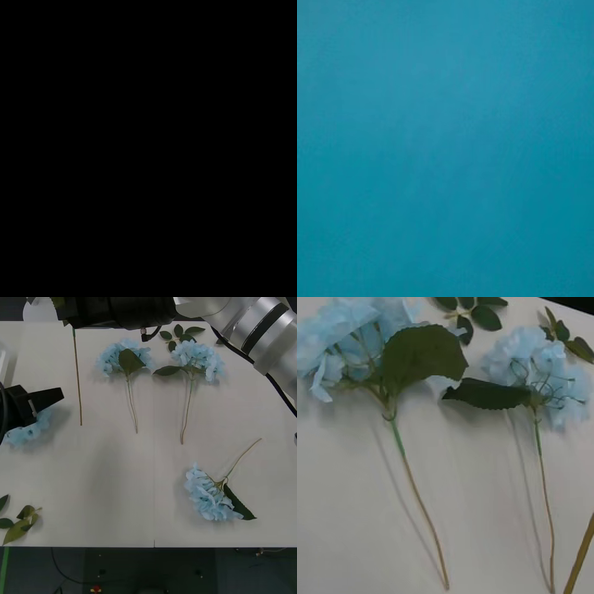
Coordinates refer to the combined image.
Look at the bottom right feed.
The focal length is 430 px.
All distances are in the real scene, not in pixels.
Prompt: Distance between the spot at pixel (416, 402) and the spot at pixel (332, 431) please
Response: roughly 10.5 cm

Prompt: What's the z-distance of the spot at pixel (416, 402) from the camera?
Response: It's roughly 47.0 cm from the lens.

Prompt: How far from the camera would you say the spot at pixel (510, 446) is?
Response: Close to 52.3 cm.

